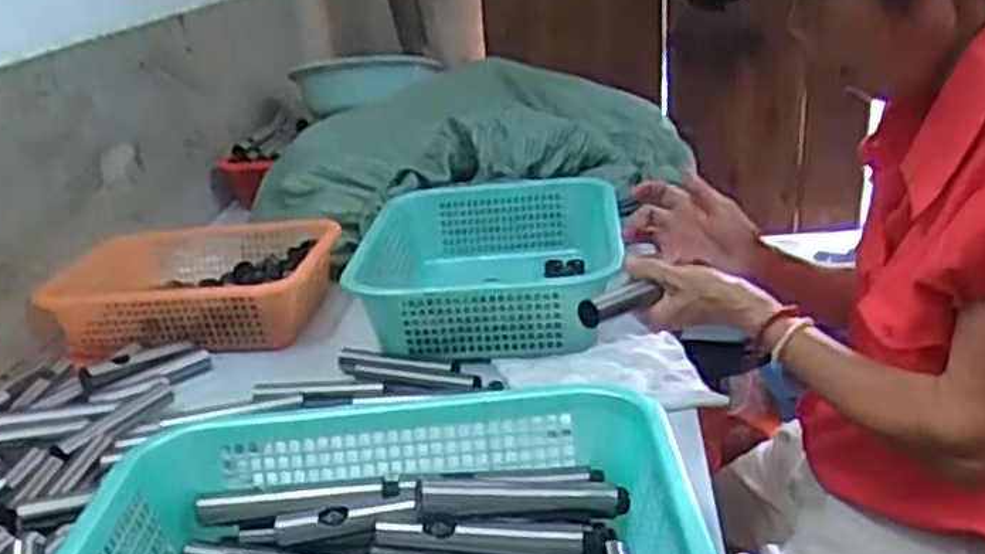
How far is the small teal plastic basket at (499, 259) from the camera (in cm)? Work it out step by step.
Opposite edges: (339, 282), (622, 262)
Real span ≈ 34.7 cm
Apparent span = √((622 − 339)² + (282 − 262)²) = 284 px
Focal length ≈ 940 px
Depth = focal length × real span / apparent span = 940 × 34.7 / 284 = 114.9 cm
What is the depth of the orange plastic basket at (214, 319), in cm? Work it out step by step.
Opposite edges: (30, 301), (329, 282)
Real span ≈ 38.9 cm
Apparent span = √((329 − 30)² + (301 − 282)²) = 300 px
Depth = focal length × real span / apparent span = 940 × 38.9 / 300 = 121.9 cm
